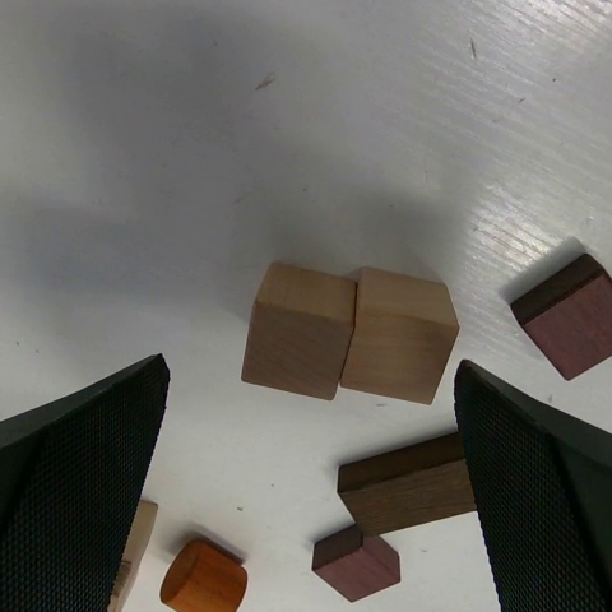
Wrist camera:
Question: Splitting the picture with one vertical line so the orange cylinder at [204, 580] and the tan block at [408, 328] land on different sides, which side gets the tan block at [408, 328]: left or right?
Answer: Right.

Question: With x set to the tan block at [408, 328]'s center column, would img[:, x:] contain the dark brown block at [575, 315]'s center?
Answer: Yes.

Question: Towing the tan block at [408, 328] and the orange cylinder at [204, 580] away from the lens together, is the tan block at [408, 328] the trailing one?
Answer: Yes.

Question: If someone wants to set a spoon beside the orange cylinder at [204, 580] on the side opposite the gripper, which side, left or right, in the camera's view should they use?
Answer: Left.

